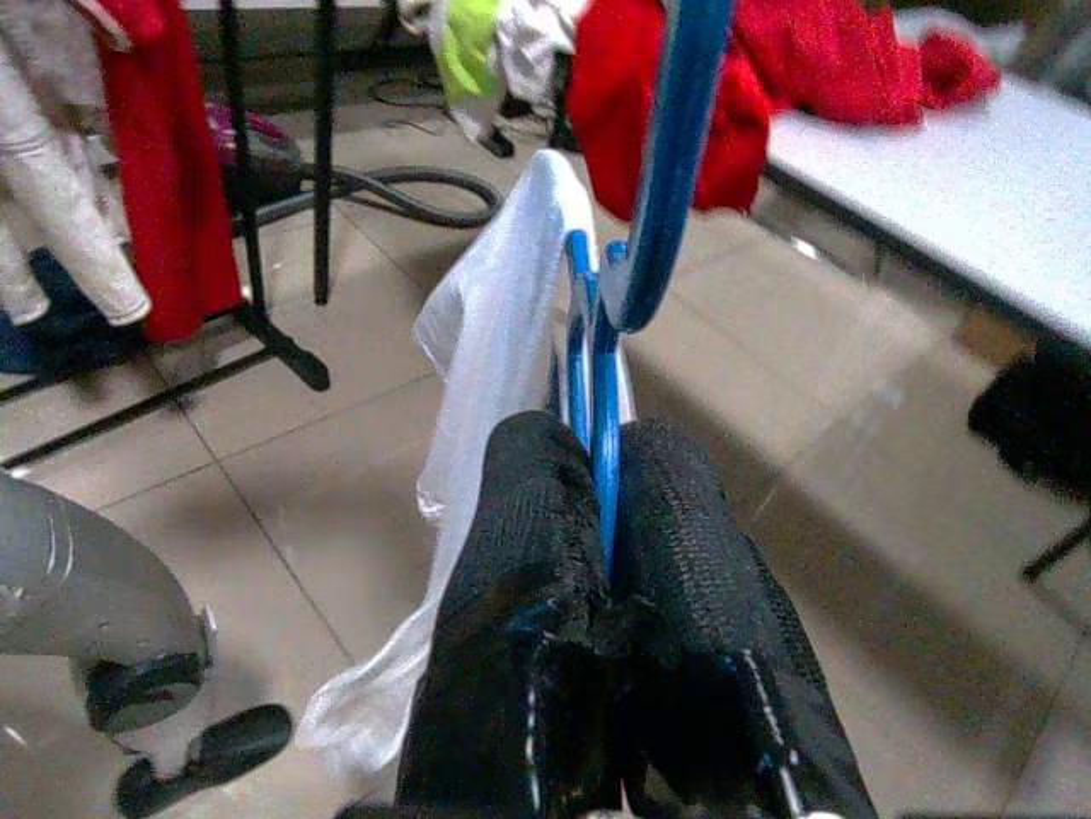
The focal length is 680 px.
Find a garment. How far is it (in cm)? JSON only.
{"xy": [176, 209], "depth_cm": 91.6}
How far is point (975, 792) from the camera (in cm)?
92.0
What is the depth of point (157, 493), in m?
1.053
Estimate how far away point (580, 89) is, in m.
0.690
